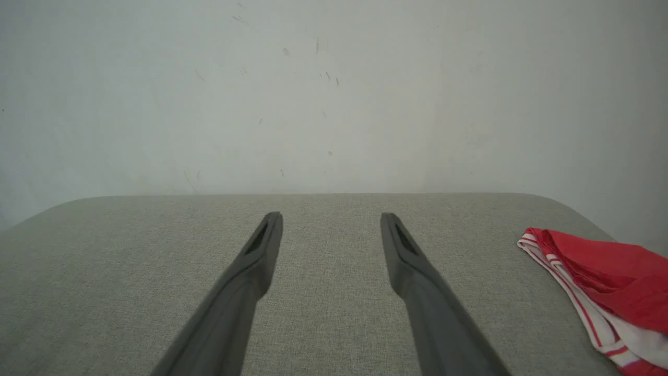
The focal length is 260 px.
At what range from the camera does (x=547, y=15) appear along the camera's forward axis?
0.425 meters

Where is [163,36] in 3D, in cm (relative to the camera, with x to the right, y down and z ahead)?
(-35.3, -31.4, 52.6)

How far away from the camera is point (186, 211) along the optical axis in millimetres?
451

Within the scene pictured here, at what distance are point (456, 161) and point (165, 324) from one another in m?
0.568

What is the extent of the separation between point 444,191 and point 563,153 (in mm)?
245

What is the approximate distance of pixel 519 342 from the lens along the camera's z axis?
207mm

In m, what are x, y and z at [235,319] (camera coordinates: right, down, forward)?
(-0.025, 0.034, 0.065)

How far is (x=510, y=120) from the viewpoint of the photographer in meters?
0.507

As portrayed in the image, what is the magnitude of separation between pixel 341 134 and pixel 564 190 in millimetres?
508

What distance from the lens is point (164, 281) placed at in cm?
29.2

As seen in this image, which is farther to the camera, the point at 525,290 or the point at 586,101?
the point at 586,101

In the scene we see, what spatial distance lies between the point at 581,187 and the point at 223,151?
81.7 cm

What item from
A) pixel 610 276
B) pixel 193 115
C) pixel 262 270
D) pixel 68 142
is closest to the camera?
pixel 262 270

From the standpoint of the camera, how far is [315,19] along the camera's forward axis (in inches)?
18.79

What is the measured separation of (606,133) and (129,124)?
3.480ft

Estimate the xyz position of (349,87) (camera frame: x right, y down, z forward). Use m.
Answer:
(0.035, -0.202, 0.524)

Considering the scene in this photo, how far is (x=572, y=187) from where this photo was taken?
0.547 m

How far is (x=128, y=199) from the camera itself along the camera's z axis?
1.765 feet

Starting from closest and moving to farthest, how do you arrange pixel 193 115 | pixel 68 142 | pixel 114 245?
pixel 114 245 < pixel 193 115 < pixel 68 142

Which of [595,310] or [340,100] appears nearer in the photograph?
[595,310]

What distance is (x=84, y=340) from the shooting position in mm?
234

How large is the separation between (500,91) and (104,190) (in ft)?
3.403

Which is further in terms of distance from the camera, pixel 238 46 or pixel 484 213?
pixel 238 46
